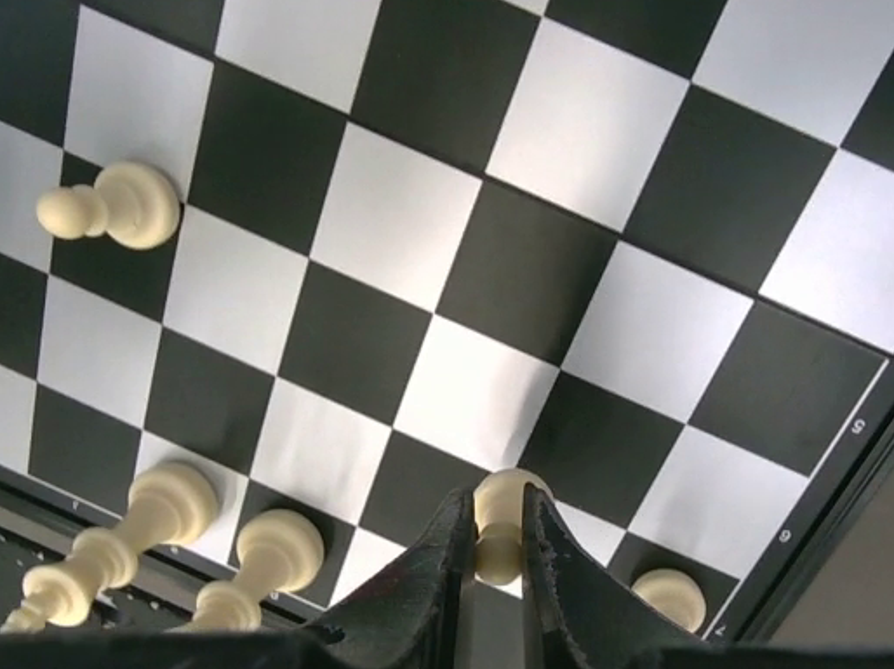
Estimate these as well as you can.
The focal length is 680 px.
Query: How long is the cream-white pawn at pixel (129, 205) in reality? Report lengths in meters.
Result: 0.030 m.
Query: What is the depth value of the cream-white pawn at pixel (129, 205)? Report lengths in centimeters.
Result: 16.5 cm.
